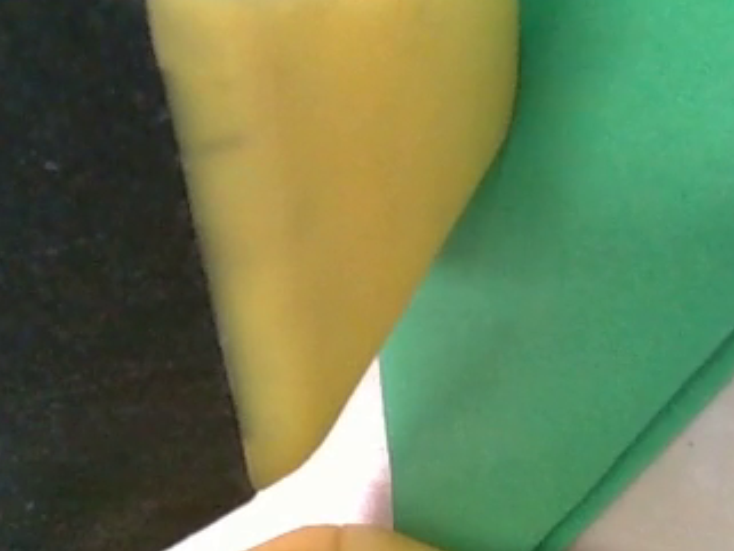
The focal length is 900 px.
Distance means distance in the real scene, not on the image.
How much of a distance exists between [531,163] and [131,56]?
4.6 centimetres

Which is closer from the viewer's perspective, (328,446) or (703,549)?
(703,549)

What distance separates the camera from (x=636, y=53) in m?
0.07

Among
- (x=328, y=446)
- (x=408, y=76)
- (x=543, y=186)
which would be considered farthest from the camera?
(x=328, y=446)

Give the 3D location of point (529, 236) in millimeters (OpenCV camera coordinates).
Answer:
(14, -4, 80)

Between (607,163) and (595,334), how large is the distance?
0.048 feet

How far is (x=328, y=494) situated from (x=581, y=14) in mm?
60

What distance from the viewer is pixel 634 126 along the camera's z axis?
0.07 meters

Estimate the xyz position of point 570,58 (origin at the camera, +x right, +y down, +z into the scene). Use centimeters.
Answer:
(1.7, -1.8, 7.4)

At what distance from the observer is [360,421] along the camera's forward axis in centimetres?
9.9

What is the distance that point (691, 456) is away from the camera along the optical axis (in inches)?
2.86

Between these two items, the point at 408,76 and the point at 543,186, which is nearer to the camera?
the point at 408,76

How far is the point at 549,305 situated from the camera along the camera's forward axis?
80 millimetres

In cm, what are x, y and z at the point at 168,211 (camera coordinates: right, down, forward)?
(-1.0, -0.3, 4.5)

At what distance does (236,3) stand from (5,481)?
32 millimetres

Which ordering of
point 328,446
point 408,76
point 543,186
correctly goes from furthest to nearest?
point 328,446 > point 543,186 > point 408,76

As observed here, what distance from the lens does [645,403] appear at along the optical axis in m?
0.07

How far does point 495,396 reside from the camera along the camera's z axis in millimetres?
86

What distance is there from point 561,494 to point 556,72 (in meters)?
0.04

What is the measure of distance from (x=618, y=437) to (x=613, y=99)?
28 millimetres

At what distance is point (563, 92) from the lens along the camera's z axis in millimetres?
75

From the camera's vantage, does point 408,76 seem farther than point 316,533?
No

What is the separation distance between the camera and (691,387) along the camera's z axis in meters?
0.07
